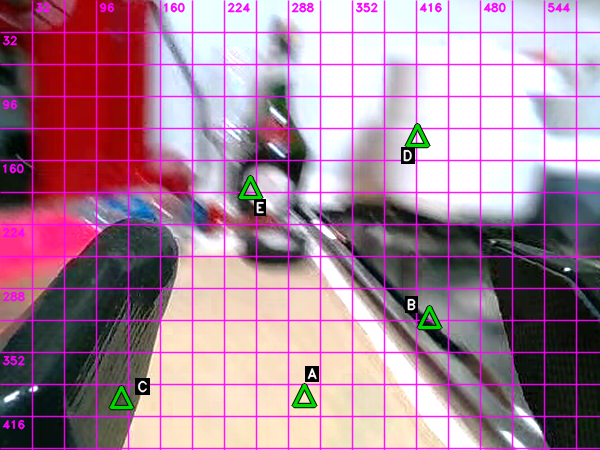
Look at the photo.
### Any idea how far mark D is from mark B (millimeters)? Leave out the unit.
247

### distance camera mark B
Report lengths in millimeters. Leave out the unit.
374

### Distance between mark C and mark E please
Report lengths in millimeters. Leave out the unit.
550

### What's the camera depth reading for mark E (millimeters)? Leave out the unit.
616

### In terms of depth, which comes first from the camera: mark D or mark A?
mark A

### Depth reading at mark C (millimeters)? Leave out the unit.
73

